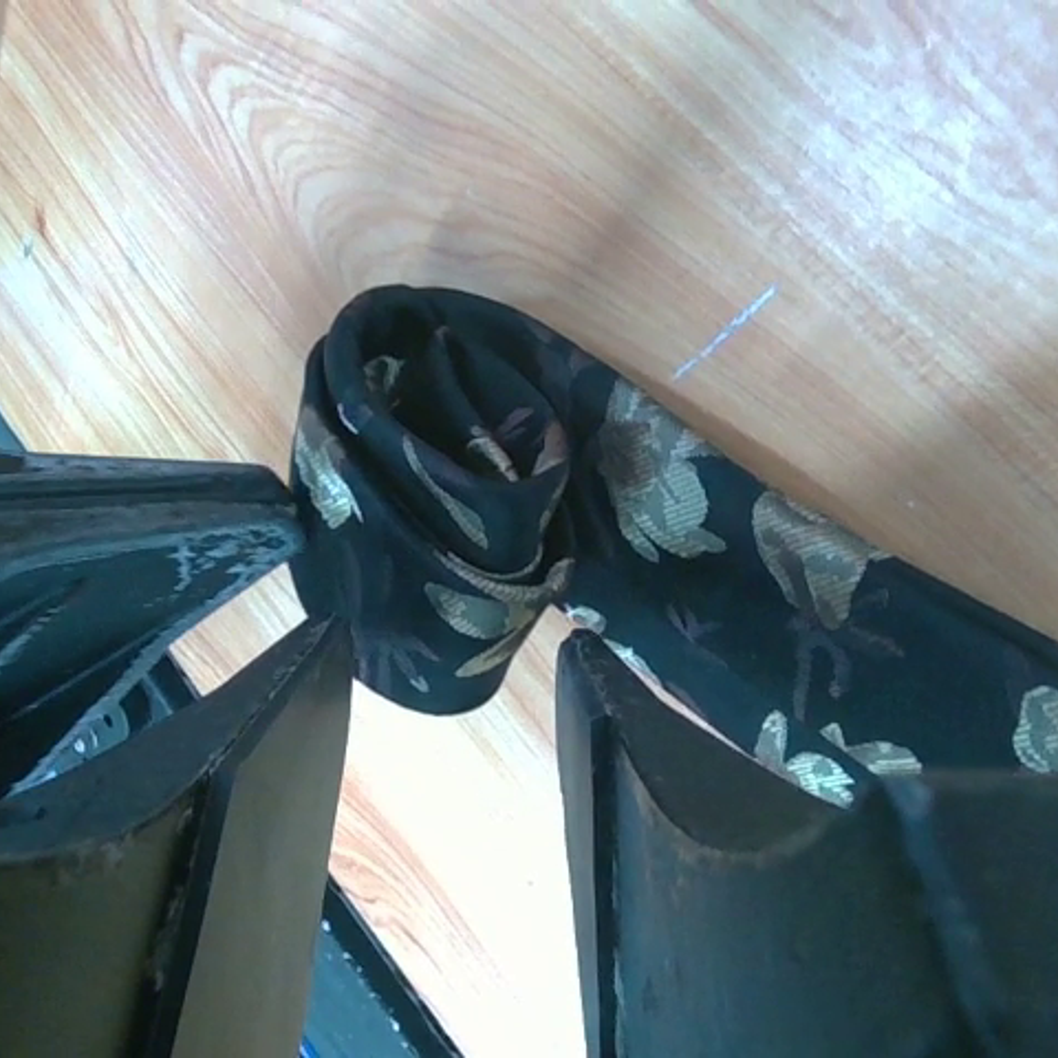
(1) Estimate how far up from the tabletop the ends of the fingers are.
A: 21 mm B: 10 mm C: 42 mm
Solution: C
